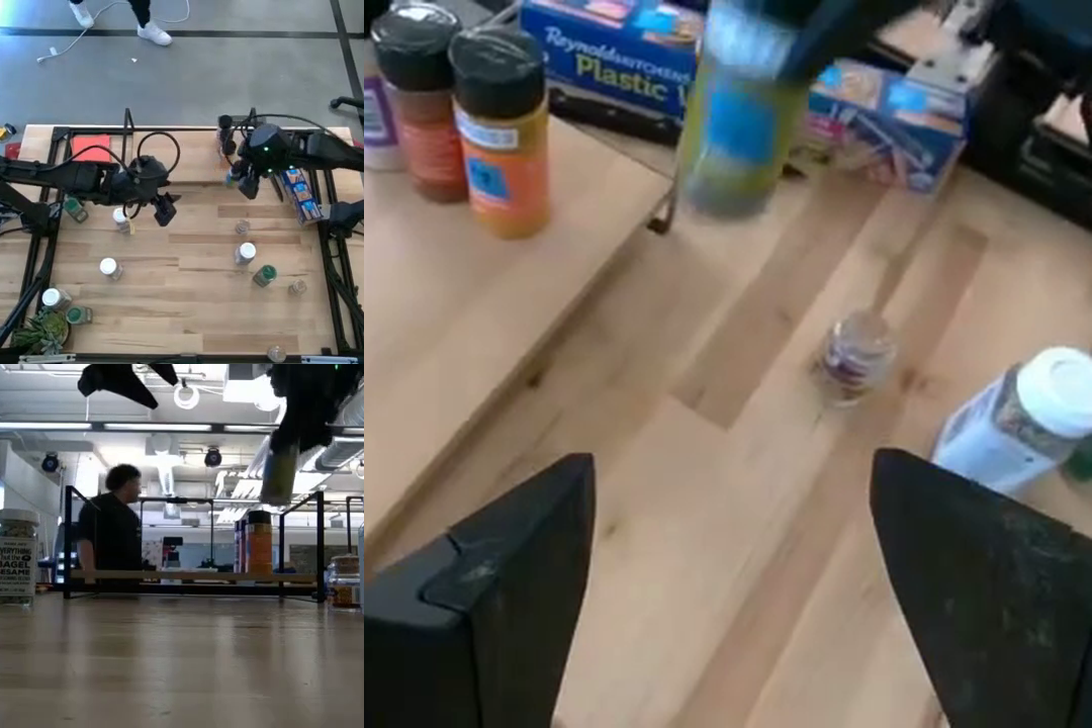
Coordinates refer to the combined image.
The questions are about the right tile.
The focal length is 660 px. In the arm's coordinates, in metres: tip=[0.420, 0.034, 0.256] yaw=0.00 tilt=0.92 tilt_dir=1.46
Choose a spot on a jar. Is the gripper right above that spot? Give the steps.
Jar: pixel (737, 111)
Going straight down, the gripper lands at: (619, 679)
Offset right in the picture ≈ 0.020 m
Offset up in the picture ≈ 0.159 m
Picture right, in the arm's axes = (cos(yaw), sin(yaw)) = (cos(0.00), sin(0.00)) = (1.000, 0.000)
Picture up, in the arm's axes = (-sin(yaw), cos(yaw)) = (0.000, 1.000)
Move = offset right * picture right + offset up * picture up = 0.020 * (1.000, 0.000) + 0.159 * (0.000, 1.000) = (0.020, 0.159) m
New position = tip + move = (0.420, 0.034) + (0.020, 0.159) = (0.440, 0.193) m
Length of the move = sqrt(0.020^2 + 0.159^2) = 0.160 m
Lined up (within 0.02 m)? 0.160 >= 0.02, so no
